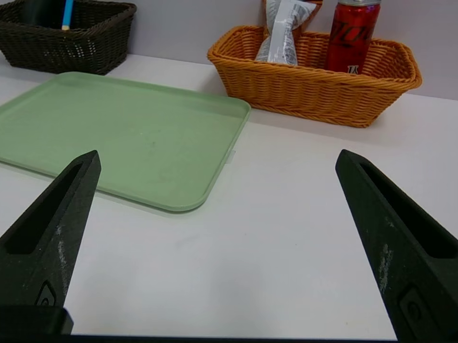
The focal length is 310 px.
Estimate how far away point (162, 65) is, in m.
0.663
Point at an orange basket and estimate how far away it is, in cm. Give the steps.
Pixel: (307, 92)
Edge pixels: (215, 66), (414, 88)
Span in pixels = √((414 − 215)² + (88 − 66)²) = 200 px
Actual span ≈ 25.7 cm
Depth = focal length × actual span ÷ span in pixels = 310 × 25.7 ÷ 200 = 39.8 cm
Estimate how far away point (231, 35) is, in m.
0.541
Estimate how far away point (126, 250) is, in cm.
29.4
